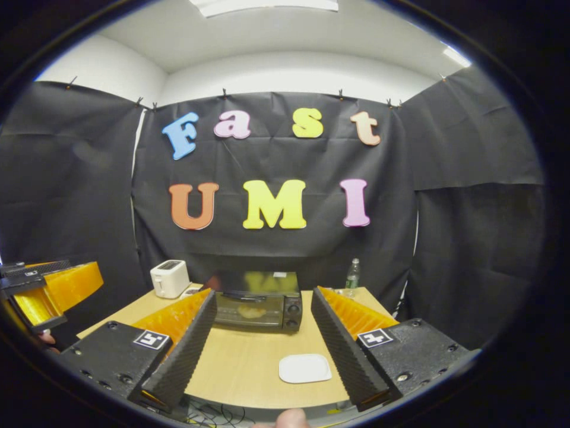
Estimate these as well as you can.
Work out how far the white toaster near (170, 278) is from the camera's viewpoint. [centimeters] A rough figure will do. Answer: 69 centimeters
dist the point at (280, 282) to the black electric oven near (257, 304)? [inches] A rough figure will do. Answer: 6 inches
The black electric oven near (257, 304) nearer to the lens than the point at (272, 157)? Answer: yep
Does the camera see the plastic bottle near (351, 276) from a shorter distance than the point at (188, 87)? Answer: yep
